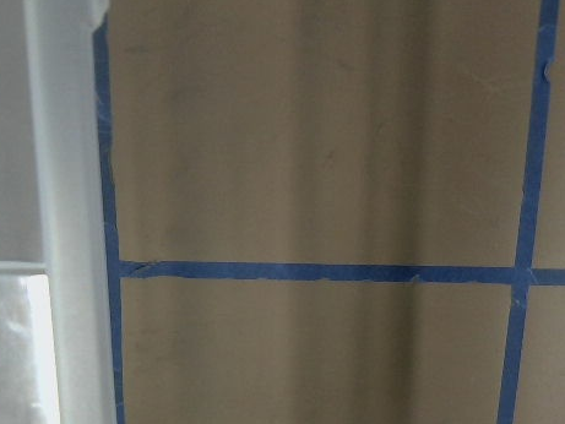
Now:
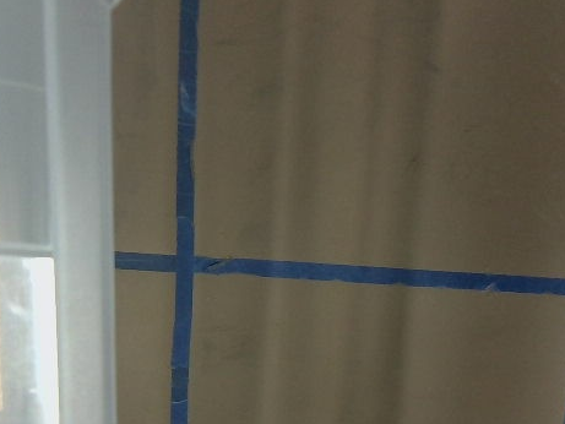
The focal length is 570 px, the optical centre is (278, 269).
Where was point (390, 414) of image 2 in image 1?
[325, 409]
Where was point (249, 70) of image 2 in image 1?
[160, 75]
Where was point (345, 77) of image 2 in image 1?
[256, 78]
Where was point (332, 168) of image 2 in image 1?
[250, 168]
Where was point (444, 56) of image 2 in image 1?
[352, 53]
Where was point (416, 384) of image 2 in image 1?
[348, 377]
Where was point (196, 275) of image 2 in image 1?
[123, 279]
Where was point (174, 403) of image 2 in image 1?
[111, 407]
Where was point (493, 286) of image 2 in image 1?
[417, 277]
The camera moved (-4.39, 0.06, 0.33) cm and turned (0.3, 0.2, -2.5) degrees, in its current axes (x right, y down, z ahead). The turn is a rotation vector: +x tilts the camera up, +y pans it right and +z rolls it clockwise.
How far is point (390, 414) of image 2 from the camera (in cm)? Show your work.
In image 1: (325, 409)
Lens distortion: small
Corrected for the turn = (325, 409) rotated by (-0.3, -0.2, 2.5) degrees = (317, 414)
Parallax in x = 317 - 390 = -73 px
Pixels from centre = 317 - 278 = 39 px
Depth = (focal length * move right - pixels from centre * move ahead) / parallax = (570 * (-4.39) - 39 * 0.33) / (-73) = (-2502.3 - 12.87) / (-73) = -2515.17 / (-73) = 34.5 cm
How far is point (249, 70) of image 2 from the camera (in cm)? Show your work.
In image 1: (160, 75)
Lens distortion: small
Corrected for the turn = (160, 75) rotated by (-0.3, -0.2, 2.5) degrees = (167, 73)
Parallax in x = 167 - 249 = -82 px
Pixels from centre = 167 - 278 = -111 px
Depth = (focal length * move right - pixels from centre * move ahead) / parallax = (570 * (-4.39) - (-111) * 0.33) / (-82) = (-2502.3 - (-36.63)) / (-82) = -2465.67 / (-82) = 30.1 cm
